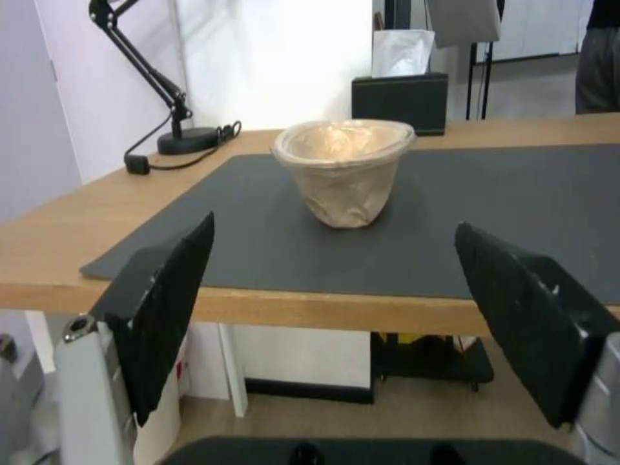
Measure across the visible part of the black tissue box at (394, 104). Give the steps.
Physical size: about 19.4 cm
Opposite edges: (352, 105), (446, 103)
Size in the image = sqrt((446 - 352)^2 + (105 - 103)^2) = 94 px
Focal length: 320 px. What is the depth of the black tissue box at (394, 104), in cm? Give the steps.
Distance = focal length * physical size / size in the image = 320 * 19.4 / 94 = 66.0 cm
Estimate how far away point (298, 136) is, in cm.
38.2
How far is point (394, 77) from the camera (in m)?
0.66
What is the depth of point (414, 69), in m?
0.69
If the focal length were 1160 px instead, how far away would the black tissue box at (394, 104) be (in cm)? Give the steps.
Distance = focal length * physical size / size in the image = 1160 * 19.4 / 94 = 239.4 cm
